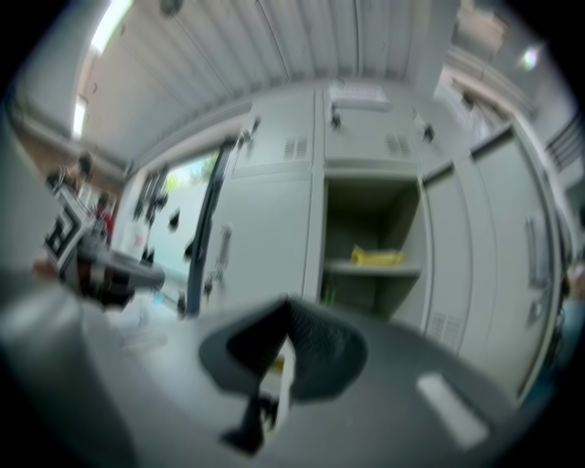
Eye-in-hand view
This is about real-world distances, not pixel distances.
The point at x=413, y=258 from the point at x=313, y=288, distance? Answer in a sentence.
Measured point to point, the point at x=413, y=258 and the point at x=313, y=288 are 29.4 centimetres apart.

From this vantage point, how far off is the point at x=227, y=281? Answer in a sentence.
The depth of the point at x=227, y=281 is 32.6 centimetres.

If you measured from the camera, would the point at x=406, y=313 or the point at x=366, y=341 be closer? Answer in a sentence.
Of the point at x=406, y=313 and the point at x=366, y=341, the one in front from the camera's view is the point at x=366, y=341.

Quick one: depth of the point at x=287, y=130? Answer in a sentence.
Judging by eye, the point at x=287, y=130 is 39.3 centimetres from the camera.

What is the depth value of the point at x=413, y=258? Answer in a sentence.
Measured from the camera, the point at x=413, y=258 is 30.1 centimetres away.

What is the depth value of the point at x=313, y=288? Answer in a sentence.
The range from the camera to the point at x=313, y=288 is 27.3 centimetres.

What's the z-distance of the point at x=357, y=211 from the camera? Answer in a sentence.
The distance between the lens and the point at x=357, y=211 is 59.6 centimetres.

